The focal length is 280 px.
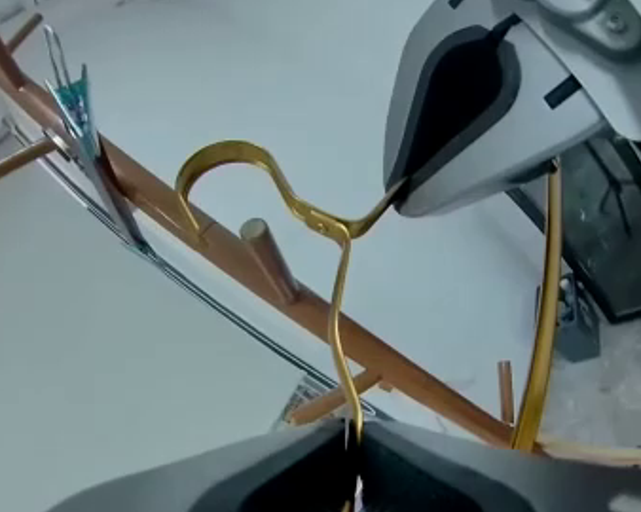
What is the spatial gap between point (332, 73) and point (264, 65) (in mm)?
313

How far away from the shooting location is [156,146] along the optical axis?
0.856m

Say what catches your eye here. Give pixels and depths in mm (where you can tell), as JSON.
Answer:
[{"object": "hanger", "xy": [334, 308]}, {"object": "slanting pole", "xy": [169, 224], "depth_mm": 230}]

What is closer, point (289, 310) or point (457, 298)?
point (289, 310)

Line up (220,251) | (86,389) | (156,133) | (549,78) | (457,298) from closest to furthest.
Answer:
(549,78), (220,251), (86,389), (156,133), (457,298)

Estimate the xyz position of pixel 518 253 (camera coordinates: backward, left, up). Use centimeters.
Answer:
(-124.1, -98.1, 2.9)

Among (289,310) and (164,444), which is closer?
(289,310)

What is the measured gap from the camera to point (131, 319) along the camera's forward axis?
2.742 ft

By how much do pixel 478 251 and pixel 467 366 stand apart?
508 millimetres

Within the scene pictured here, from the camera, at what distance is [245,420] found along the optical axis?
835 mm

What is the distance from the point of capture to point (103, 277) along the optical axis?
849mm

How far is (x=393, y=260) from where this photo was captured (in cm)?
98.2

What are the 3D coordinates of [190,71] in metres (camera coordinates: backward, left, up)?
(-1.017, 0.526, 0.749)

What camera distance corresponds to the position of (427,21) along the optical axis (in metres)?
0.118

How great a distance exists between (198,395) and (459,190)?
0.961 meters

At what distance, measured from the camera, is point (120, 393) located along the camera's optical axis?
0.743 meters

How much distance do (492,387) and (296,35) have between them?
1742mm

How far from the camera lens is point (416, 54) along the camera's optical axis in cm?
12.7
